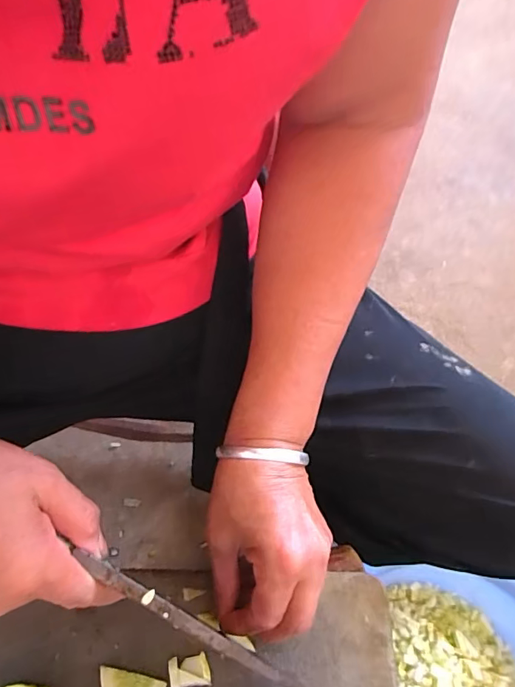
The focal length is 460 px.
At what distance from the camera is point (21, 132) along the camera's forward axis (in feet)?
0.566

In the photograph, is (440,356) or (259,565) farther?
(440,356)

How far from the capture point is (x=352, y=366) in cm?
34.8

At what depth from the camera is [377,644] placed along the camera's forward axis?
0.298 metres

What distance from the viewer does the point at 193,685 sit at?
27.7 cm

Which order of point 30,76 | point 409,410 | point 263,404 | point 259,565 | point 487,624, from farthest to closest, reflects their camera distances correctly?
point 487,624 > point 409,410 > point 263,404 > point 259,565 > point 30,76

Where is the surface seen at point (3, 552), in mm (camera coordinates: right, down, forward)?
(-113, 93, 188)

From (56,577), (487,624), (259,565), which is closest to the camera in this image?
(56,577)

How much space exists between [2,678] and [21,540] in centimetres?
17.0

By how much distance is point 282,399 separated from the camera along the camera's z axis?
28.7cm

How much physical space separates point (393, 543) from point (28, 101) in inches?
15.13

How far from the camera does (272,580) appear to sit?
250 millimetres

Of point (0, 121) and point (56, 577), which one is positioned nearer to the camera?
point (0, 121)

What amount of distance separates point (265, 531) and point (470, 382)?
7.43 inches

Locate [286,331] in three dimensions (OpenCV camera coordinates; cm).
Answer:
(1.8, -0.5, 28.8)

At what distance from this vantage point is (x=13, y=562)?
18.9cm

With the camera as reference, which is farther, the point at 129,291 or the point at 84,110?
the point at 129,291

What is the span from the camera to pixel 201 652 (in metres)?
0.286

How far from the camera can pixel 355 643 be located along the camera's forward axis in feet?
0.980

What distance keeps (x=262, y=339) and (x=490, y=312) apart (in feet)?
2.416

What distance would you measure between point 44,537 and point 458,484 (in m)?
0.263

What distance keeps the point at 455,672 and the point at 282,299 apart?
0.566m

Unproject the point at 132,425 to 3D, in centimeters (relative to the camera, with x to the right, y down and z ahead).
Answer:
(-18.9, 12.7, 67.1)
